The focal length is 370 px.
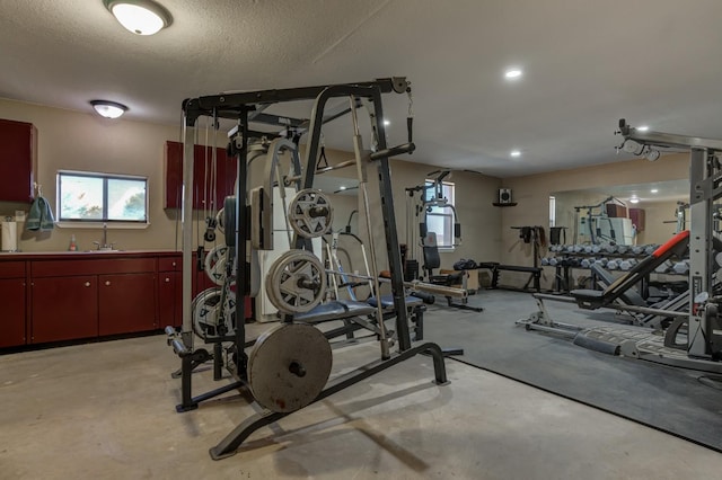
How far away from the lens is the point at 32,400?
8.46 ft

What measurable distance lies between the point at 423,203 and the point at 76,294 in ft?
16.5

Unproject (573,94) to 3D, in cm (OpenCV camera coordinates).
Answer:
(220, -151, 388)

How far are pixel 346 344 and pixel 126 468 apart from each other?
230 cm

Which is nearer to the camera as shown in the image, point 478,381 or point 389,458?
point 389,458

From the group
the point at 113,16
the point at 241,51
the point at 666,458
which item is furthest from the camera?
the point at 241,51

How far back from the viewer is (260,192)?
2.37 m

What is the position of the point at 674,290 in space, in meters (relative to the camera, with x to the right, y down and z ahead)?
(4.66, 0.75, 5.57)

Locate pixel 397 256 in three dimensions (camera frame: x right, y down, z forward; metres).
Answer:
(0.26, 0.12, 2.70)

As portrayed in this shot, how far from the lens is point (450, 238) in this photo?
832cm

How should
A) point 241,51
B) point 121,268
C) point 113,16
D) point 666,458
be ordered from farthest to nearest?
point 121,268 > point 241,51 > point 113,16 > point 666,458

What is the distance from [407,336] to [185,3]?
2.65m

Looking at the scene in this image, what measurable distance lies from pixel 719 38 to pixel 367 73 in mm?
2686

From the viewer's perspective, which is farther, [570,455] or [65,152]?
[65,152]

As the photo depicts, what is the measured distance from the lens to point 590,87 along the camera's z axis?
146 inches

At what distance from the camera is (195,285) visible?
454 centimetres

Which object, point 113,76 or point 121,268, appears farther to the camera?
point 121,268

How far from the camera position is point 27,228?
4.07 m

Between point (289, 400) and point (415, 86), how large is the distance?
10.1 feet

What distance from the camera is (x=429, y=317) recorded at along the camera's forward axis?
530 centimetres

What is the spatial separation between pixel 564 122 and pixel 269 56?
12.4 ft

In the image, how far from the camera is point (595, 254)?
6.98 m

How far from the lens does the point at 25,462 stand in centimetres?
186
